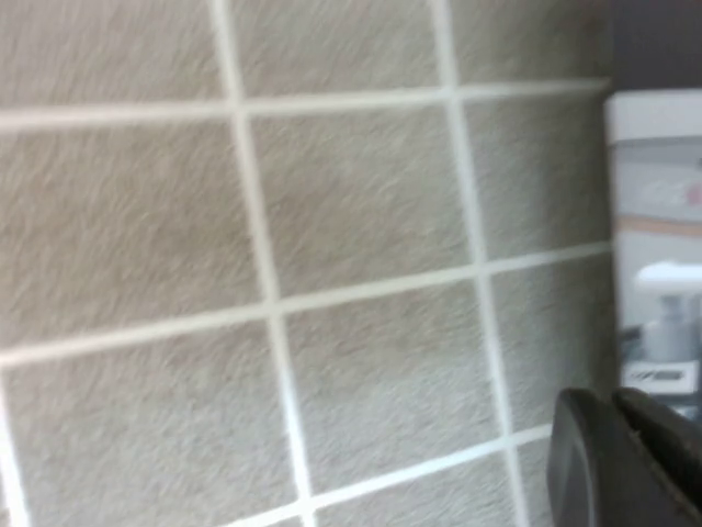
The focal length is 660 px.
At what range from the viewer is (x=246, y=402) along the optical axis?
15.0cm

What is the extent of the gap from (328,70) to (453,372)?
0.272ft

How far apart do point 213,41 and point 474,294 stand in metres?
0.091

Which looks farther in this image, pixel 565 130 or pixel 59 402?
pixel 565 130

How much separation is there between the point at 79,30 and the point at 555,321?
0.459 feet

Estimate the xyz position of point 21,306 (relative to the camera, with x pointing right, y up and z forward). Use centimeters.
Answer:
(-6.5, -0.7, 13.3)

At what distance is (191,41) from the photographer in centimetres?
15.1

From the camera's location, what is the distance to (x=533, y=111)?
18.8 centimetres

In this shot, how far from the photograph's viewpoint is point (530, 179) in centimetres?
18.6

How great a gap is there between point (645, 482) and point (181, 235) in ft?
0.339

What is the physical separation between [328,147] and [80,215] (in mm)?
59

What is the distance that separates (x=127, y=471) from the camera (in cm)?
13.9

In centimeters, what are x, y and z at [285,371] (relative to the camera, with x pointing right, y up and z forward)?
(-1.4, -2.3, 15.4)

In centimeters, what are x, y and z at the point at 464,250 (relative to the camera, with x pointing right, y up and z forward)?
(3.1, 0.6, 17.6)

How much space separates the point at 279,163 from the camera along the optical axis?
0.157 meters

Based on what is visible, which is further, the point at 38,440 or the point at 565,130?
the point at 565,130

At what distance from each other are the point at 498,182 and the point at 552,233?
0.074 ft

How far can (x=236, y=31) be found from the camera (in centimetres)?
15.5

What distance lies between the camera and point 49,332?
134 millimetres

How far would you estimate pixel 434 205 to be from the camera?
0.173 meters

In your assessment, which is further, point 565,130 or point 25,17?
point 565,130
